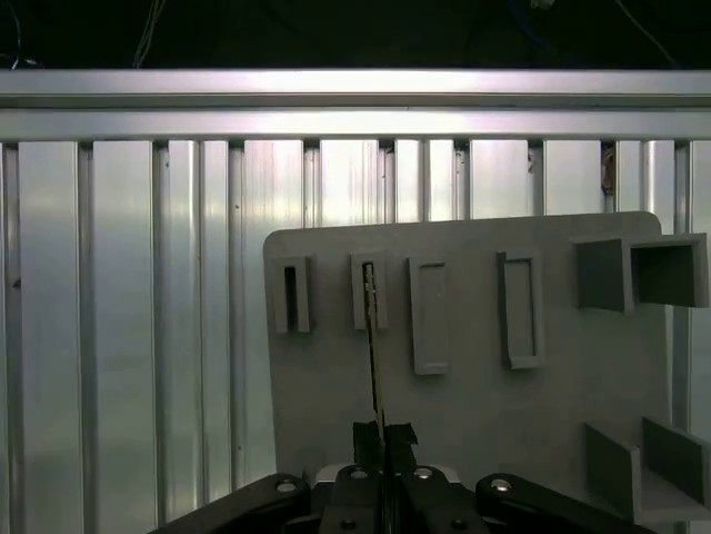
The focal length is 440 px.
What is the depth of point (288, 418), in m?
0.227
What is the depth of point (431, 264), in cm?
21.4
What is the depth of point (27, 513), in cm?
23.3
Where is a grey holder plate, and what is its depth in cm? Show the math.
Location: (524, 381)
Edges: (273, 382), (666, 366)
Size in pixels = √((666 − 273)² + (382 − 366)²) = 393 px
Actual size ≈ 20.5 cm
Depth = focal length × actual size ÷ size in pixels = 440 × 20.5 ÷ 393 = 23.0 cm
